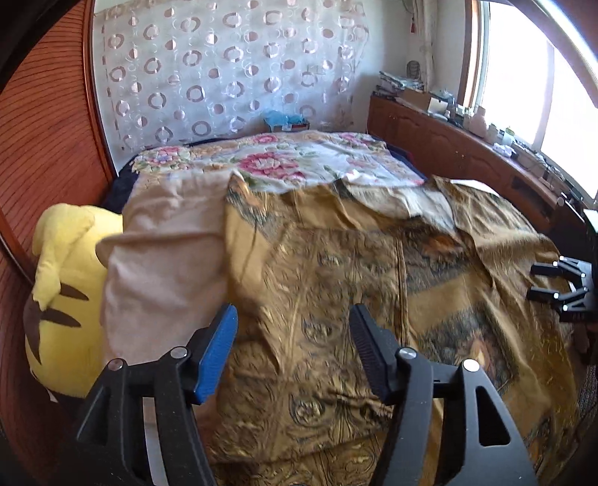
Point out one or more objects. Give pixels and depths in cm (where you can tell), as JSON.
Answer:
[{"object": "floral bedspread", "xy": [284, 165], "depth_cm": 90.3}, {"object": "beige cloth", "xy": [165, 262], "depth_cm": 16.4}, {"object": "yellow plush toy", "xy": [64, 299]}, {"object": "cluttered wooden cabinet", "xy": [467, 157], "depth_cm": 103.3}]

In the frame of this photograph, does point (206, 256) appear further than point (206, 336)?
Yes

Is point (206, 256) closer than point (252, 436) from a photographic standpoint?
No

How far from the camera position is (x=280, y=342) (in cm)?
13.8

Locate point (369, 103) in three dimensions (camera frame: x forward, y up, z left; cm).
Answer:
(172.1, 136.3, -70.1)

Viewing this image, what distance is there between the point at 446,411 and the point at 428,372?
0.74 inches

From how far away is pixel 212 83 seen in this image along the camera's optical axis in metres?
1.282

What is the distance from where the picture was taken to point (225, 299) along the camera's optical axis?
147 millimetres

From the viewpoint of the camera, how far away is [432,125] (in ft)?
3.962

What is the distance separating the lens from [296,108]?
1.621m

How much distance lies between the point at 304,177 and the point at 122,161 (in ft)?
5.335

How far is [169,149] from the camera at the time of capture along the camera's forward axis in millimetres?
972

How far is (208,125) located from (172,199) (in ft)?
5.474

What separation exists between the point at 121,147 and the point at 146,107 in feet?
1.269

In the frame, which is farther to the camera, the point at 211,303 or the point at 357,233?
the point at 357,233

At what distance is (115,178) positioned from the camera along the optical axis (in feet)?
2.615

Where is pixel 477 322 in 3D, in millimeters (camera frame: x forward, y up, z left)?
(152, -63, -165)

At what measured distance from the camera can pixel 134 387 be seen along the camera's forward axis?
5.7cm
